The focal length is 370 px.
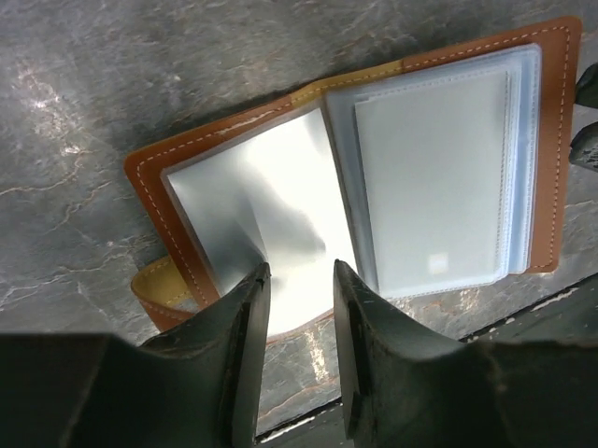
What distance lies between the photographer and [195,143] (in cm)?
11.7

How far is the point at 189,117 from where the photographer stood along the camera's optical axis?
12.0cm

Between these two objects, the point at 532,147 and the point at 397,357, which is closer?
the point at 397,357

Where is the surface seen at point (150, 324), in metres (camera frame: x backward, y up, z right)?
(-0.145, -0.040, -0.061)

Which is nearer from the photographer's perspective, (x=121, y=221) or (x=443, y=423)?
(x=443, y=423)

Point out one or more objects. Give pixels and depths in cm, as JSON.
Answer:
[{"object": "pale silvery card", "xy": [430, 177], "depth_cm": 13.6}]

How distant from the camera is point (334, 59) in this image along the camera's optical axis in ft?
0.426

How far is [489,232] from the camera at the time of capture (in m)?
0.147

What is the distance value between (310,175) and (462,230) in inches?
2.57

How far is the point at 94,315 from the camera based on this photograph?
13.5cm

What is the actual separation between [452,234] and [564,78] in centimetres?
6.6

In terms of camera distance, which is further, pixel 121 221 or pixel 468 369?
pixel 121 221

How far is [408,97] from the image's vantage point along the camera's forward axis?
0.406ft

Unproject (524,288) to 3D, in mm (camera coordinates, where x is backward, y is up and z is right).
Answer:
(-237, -42, 144)

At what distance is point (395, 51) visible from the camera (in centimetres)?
13.7

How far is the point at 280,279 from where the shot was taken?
15.0 centimetres

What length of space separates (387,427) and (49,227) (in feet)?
0.382
